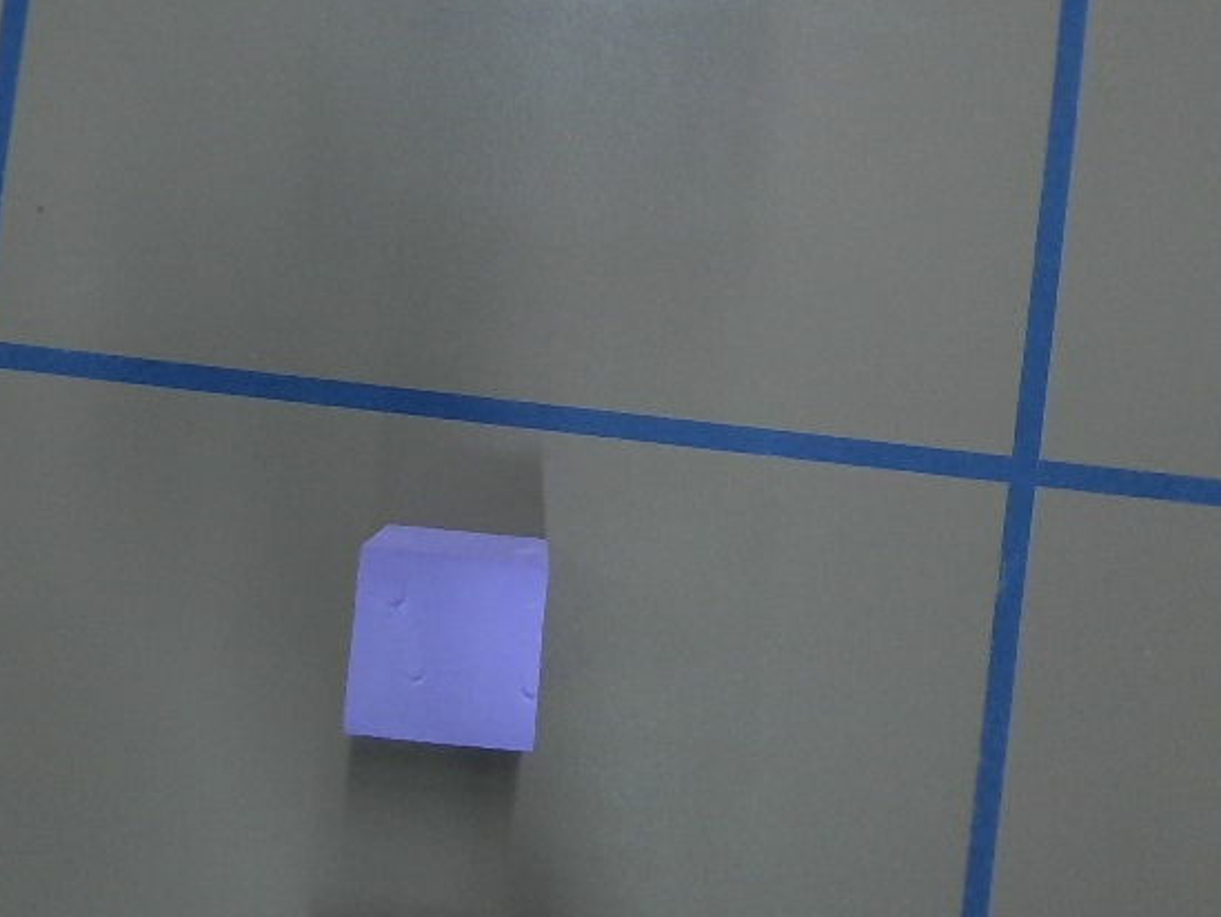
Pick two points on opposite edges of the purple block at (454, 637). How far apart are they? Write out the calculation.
True span ≈ 5.9 cm
Endpoints: (354, 629), (540, 645)
Apparent span = √((540 − 354)² + (645 − 629)²) = 187 px
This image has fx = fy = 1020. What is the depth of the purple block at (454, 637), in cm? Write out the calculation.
Distance = focal length × true span ÷ apparent span = 1020 × 5.9 ÷ 187 = 32.2 cm
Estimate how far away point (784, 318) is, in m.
0.387
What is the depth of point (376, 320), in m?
0.389
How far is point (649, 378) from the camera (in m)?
0.387
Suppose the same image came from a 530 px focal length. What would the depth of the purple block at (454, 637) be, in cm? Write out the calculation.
Distance = focal length × true span ÷ apparent span = 530 × 5.9 ÷ 187 = 16.7 cm
